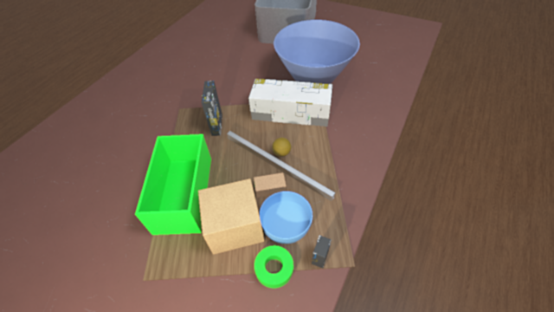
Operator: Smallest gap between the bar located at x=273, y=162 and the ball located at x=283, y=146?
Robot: Around 0.9 cm.
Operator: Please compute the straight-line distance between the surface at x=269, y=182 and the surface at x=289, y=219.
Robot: Around 8.5 cm.
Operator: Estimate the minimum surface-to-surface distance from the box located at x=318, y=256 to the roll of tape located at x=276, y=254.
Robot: Around 3.3 cm.
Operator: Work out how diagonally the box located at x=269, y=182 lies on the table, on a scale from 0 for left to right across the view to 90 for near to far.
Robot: Around 9 deg.
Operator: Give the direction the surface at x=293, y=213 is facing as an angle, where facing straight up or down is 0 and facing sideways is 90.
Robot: Around 0 deg.
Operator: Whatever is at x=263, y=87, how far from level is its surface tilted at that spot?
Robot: Around 0 deg.
